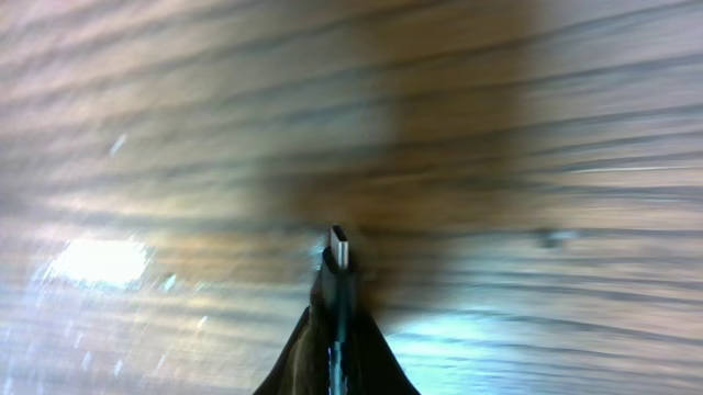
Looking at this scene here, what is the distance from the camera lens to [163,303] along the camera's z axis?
10.9 centimetres

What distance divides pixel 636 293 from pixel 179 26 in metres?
0.115

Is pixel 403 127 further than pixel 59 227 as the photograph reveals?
No

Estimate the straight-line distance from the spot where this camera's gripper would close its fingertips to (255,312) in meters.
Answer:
0.028

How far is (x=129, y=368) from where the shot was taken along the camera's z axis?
127 millimetres

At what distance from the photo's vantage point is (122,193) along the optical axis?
0.309ft

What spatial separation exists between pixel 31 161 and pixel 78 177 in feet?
0.046

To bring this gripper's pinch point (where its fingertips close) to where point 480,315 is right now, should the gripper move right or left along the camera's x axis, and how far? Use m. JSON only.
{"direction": "right", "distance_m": 0.033}

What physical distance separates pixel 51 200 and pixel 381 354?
10.0 cm

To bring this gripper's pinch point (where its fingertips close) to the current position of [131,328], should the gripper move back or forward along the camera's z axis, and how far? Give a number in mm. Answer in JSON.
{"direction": "forward", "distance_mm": 22}

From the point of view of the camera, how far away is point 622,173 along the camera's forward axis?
7.0cm

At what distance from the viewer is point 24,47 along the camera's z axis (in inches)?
3.22

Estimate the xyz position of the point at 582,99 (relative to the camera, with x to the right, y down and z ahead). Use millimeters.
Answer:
(43, -18, 66)

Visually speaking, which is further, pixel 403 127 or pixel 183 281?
pixel 183 281

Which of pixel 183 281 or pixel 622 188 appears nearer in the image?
pixel 622 188

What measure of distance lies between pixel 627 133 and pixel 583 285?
0.036m

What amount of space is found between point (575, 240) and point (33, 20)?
129mm

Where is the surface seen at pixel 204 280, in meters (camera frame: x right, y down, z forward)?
(-0.041, 0.024, 0.102)

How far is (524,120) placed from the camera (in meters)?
0.069

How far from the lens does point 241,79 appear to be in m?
0.076

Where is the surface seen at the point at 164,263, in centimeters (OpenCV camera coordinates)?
(-5.3, 1.9, 10.2)

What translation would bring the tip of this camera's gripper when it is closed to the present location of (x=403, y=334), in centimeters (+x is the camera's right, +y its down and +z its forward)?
(1.5, 0.3, 0.2)

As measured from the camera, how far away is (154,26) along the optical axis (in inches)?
2.92

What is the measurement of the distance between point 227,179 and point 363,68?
42mm

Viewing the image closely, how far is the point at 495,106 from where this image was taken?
0.225 ft
